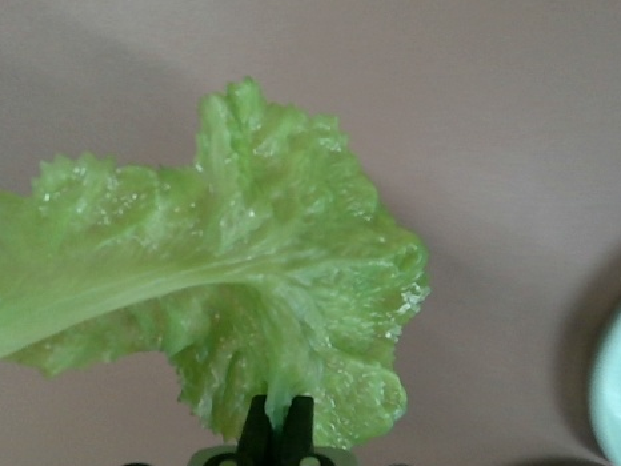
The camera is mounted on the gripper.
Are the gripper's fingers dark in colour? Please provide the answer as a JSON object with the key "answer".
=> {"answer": "yes"}
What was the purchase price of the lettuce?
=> The price of the lettuce cannot be determined from the photo.
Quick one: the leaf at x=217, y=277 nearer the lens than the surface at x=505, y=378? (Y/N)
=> Y
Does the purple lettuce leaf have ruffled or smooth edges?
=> The leaf is green, not purple; its edges are ruffled.
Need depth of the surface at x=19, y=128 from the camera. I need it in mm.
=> 289mm
